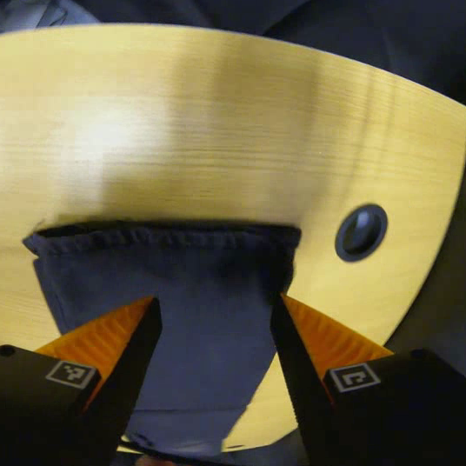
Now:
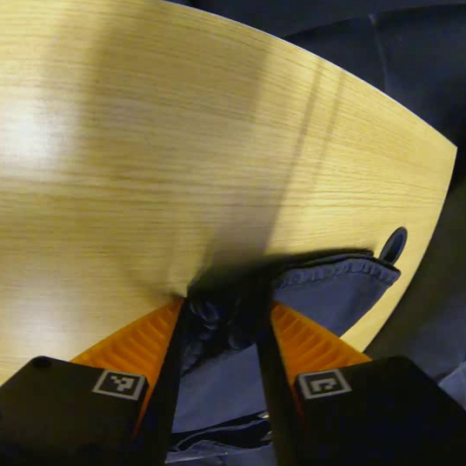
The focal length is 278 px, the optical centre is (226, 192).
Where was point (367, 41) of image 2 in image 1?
[363, 9]
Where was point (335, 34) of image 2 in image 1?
[330, 8]
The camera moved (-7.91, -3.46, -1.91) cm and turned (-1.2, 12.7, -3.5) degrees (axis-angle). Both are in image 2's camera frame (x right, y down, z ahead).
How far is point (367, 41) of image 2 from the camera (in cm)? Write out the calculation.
Match in image 1: (363, 9)
Lens distortion: too large to triangulate
Depth ≈ 38.1 cm
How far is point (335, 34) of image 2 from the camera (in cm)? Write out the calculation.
Match in image 1: (330, 8)
Lens distortion: too large to triangulate
Depth ≈ 41.2 cm
